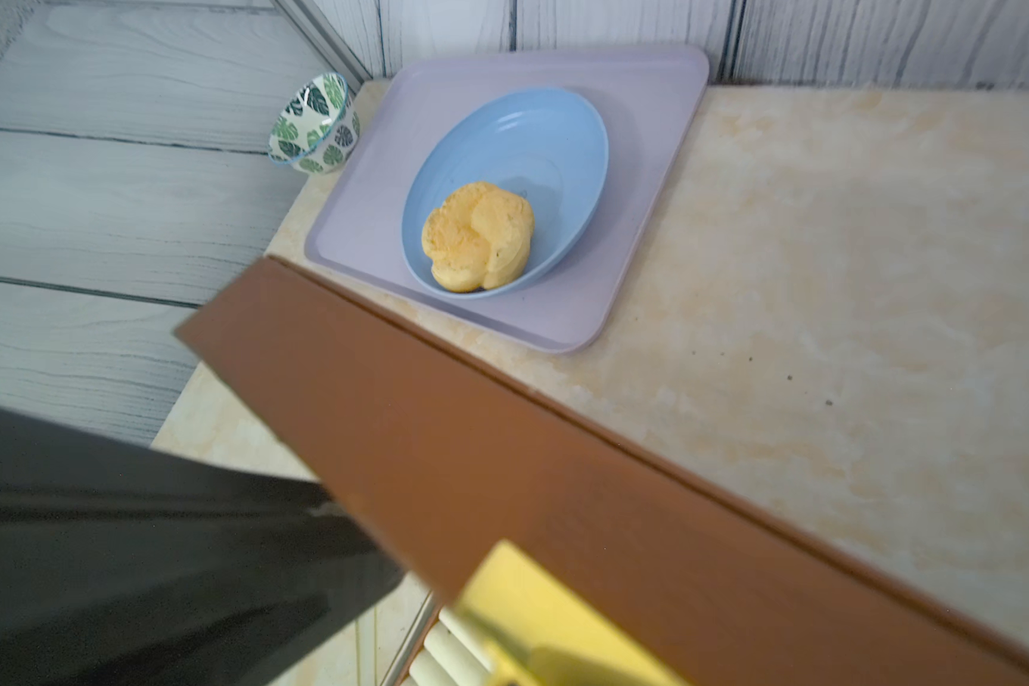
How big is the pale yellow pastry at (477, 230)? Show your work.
Physical size: about 8.4 cm
Edges: (472, 183), (484, 288)
Apparent size = sqrt((484 - 472)^2 + (288 - 183)^2) = 106 px
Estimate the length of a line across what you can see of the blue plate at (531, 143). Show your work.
Physical size: about 19.8 cm
Edges: (423, 284), (589, 103)
Apparent size = sqrt((589 - 423)^2 + (284 - 103)^2) = 246 px
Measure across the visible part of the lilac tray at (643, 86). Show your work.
Physical size: about 26.1 cm
Edges: (442, 311), (553, 51)
Apparent size = sqrt((553 - 442)^2 + (311 - 51)^2) = 283 px
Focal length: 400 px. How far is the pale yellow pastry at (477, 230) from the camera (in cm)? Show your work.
Depth = focal length * physical size / apparent size = 400 * 8.4 / 106 = 31.7 cm
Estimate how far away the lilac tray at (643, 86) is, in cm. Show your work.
Depth = focal length * physical size / apparent size = 400 * 26.1 / 283 = 36.9 cm
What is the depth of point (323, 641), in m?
0.07
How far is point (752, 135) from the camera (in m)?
0.29
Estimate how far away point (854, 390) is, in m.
0.22
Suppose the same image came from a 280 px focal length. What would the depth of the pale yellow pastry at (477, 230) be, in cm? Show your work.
Depth = focal length * physical size / apparent size = 280 * 8.4 / 106 = 22.2 cm
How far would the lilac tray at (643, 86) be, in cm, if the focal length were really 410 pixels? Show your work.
Depth = focal length * physical size / apparent size = 410 * 26.1 / 283 = 37.8 cm
